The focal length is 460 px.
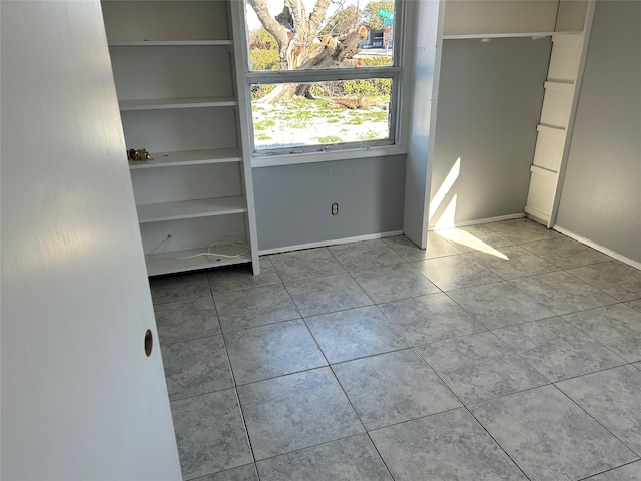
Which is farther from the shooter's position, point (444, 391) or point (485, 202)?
point (485, 202)

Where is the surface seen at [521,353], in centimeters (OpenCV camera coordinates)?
(104, 59, 238)

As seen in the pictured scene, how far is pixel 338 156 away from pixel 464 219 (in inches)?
53.2

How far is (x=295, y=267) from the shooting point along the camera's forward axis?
336cm

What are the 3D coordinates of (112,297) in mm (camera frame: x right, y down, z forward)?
(-360, 98, 795)

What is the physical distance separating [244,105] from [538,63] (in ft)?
7.96

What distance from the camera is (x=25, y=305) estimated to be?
1.68ft

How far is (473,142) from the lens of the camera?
373 centimetres

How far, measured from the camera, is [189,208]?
119 inches

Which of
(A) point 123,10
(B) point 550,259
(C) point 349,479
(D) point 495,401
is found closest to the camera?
(C) point 349,479

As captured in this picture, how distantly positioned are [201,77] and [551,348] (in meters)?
2.60

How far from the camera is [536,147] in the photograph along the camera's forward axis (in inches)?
154

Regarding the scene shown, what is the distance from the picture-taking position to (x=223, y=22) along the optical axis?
2.86 meters

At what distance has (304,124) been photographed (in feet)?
10.9

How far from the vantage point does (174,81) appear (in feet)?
9.50

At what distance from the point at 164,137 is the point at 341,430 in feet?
6.96

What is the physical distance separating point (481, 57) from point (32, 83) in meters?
3.53

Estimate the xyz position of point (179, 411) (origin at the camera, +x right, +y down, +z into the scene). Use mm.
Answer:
(-626, 760, 2043)

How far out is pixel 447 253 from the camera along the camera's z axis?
11.6 feet

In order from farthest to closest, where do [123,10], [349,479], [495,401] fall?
[123,10] > [495,401] > [349,479]

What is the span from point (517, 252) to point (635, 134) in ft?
3.61

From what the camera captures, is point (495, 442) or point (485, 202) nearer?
point (495, 442)
